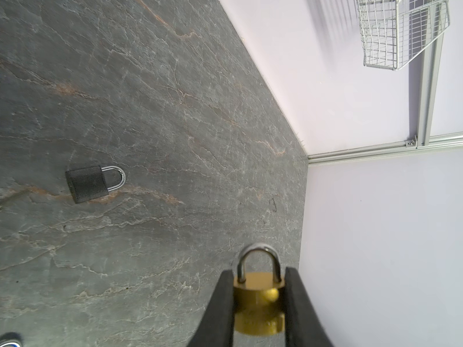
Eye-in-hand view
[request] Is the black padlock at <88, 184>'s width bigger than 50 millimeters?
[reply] No.
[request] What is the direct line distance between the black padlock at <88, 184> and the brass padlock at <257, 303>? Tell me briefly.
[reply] About 219 millimeters, straight-line.
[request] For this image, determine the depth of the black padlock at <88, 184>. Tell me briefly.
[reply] Close to 202 millimeters.
